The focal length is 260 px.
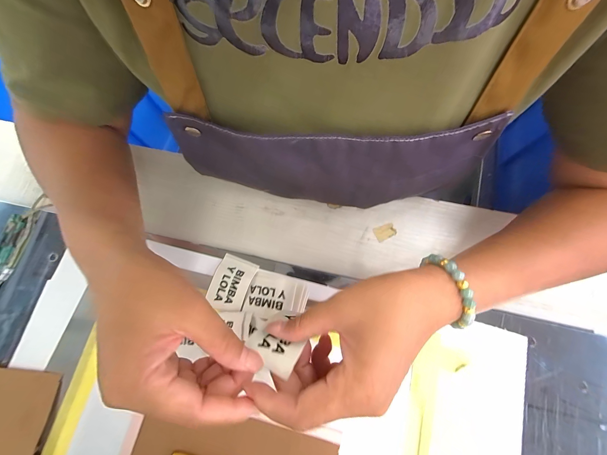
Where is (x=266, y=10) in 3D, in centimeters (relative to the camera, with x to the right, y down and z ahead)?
(-2.1, -12.5, 15.0)

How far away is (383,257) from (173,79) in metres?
0.261

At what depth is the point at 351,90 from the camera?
17.3 centimetres

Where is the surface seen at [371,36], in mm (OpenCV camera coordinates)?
(40, -110, 150)

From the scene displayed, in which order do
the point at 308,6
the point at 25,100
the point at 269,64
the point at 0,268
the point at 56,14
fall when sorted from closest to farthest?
the point at 308,6 < the point at 269,64 < the point at 56,14 < the point at 25,100 < the point at 0,268

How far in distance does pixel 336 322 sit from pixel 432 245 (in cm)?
18.7

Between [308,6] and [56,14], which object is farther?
[56,14]

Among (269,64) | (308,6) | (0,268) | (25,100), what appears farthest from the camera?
(0,268)

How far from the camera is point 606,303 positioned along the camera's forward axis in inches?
11.21

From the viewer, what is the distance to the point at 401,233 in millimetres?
309

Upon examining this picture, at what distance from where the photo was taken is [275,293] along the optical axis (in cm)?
26.6

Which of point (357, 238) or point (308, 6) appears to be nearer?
point (308, 6)

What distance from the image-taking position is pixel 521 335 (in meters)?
0.257

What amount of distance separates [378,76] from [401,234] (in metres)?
0.190

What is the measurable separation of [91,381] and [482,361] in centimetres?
39.8

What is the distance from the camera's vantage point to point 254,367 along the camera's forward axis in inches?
6.98

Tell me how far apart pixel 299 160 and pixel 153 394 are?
171 millimetres

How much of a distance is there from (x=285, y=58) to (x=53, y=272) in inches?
13.73

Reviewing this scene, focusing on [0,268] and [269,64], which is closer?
[269,64]

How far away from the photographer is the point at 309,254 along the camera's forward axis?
309mm

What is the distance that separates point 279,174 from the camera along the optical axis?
218mm

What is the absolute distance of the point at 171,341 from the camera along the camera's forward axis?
0.160m

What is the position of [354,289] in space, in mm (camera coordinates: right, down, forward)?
(36, 43, 180)
